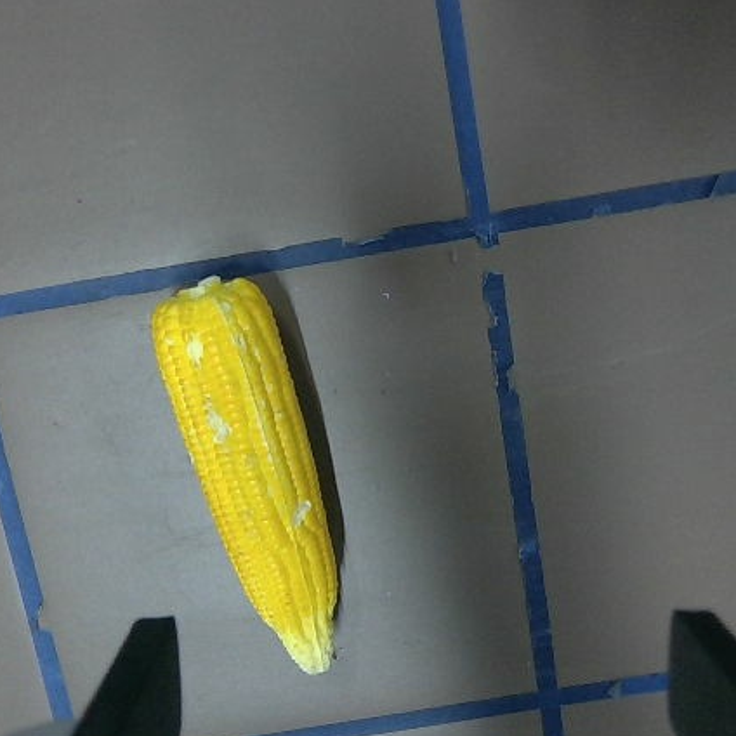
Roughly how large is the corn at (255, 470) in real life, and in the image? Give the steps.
True size ≈ 18.5 cm
Opposite edges: (198, 283), (317, 673)
Size in pixels = sqrt((317 - 198)^2 + (673 - 283)^2) = 408 px
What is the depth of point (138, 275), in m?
0.362
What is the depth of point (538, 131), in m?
0.350
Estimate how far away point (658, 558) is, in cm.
39.0
